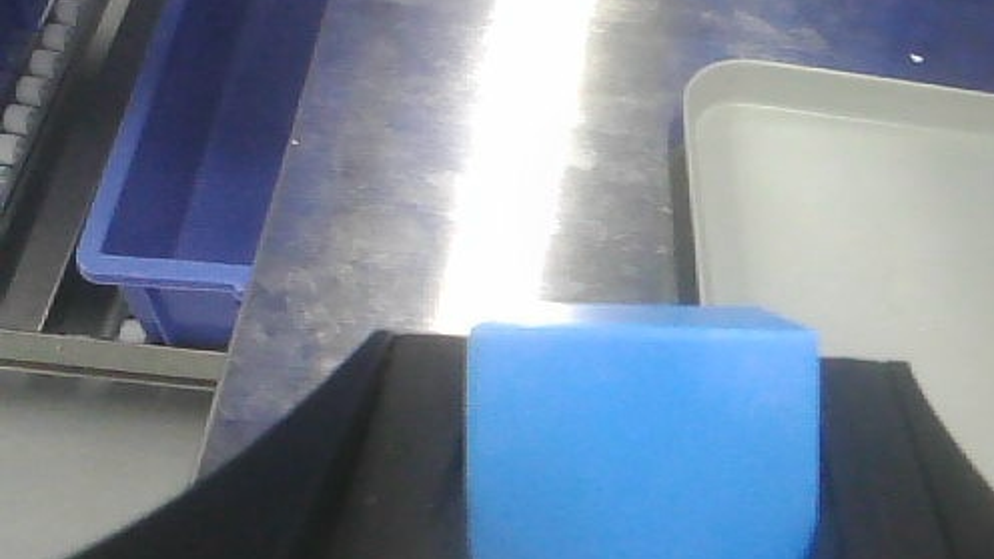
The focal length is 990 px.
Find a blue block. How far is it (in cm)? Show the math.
Position in the image: (644, 439)
Edges: (469, 494), (815, 499)
Size in pixels = √((815 − 469)² + (499 − 494)²) = 346 px
Real size ≈ 3.3 cm
Distance from the camera = focal length × real size ÷ size in pixels = 990 × 3.3 ÷ 346 = 9.4 cm
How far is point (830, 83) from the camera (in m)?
0.398
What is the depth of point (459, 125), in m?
0.366
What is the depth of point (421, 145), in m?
0.355
